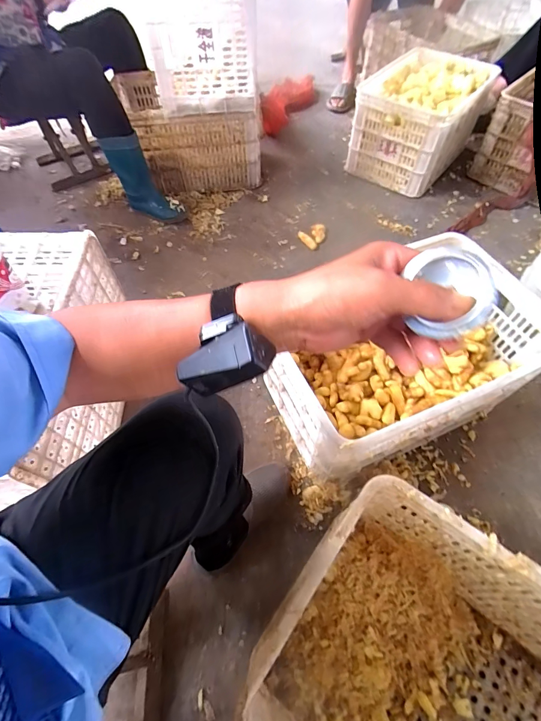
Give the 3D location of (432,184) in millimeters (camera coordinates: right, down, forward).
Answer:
(634, -691, 1352)

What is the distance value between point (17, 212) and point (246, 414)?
119.5 cm

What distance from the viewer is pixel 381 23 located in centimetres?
155.7

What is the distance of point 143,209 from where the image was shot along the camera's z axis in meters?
1.247

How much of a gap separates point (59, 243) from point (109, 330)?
568 millimetres

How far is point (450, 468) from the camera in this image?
0.791 meters

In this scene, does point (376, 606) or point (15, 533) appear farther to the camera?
point (376, 606)

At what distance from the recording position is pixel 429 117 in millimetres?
1117

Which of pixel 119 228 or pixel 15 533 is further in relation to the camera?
pixel 119 228

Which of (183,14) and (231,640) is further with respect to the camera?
(183,14)

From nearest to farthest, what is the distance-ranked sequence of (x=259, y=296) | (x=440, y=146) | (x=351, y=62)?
(x=259, y=296), (x=440, y=146), (x=351, y=62)

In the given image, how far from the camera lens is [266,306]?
0.247 m

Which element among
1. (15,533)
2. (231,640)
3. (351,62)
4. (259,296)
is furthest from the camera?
(351,62)

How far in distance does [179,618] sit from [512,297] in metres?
0.919

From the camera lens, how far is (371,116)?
4.011 feet

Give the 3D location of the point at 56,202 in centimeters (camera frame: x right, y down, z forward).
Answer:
(-83.6, -61.6, 134.4)

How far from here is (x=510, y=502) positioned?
2.441 ft

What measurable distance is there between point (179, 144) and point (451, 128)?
0.927m

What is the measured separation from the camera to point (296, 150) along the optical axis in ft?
4.676

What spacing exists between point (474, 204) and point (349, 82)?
39.38 inches

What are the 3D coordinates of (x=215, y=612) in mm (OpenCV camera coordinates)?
(-105, 481, 657)

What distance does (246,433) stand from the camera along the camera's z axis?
839 mm

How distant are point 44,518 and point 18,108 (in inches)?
53.89
